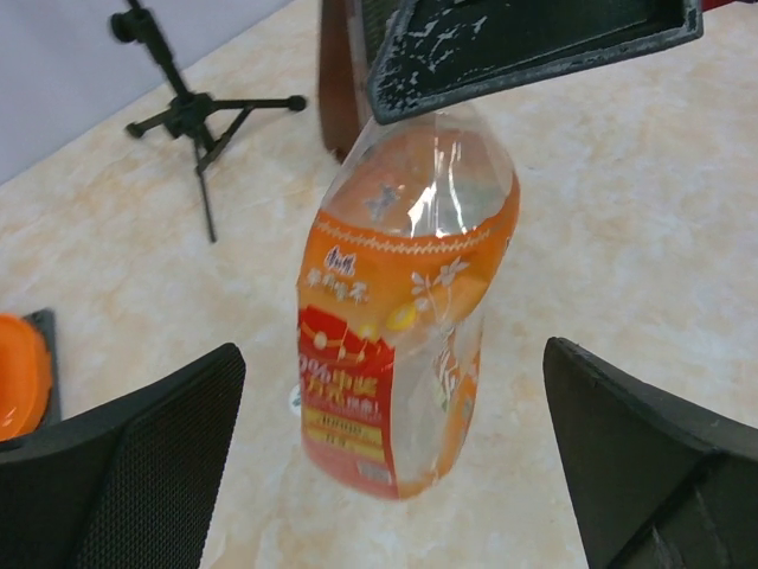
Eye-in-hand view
<question>Would the fingertips end up beyond the orange bottle seen at 412,230 if the gripper moved forward exactly 4 cm? Answer yes or no.</question>
<answer>yes</answer>
<question>Answer right or left: where is the orange bottle seen at 412,230 relative to the tripod seen at 133,24 in the photo?</question>
<answer>right</answer>
<question>Hey, if I nudge the gripper 60 cm forward, are the fingertips going to end up past the tripod seen at 133,24? Answer yes or no.</question>
<answer>yes</answer>
<question>The orange bottle seen at 412,230 is the goal: which vertical direction on screen gets the tripod seen at 133,24 there?</question>
<answer>down</answer>
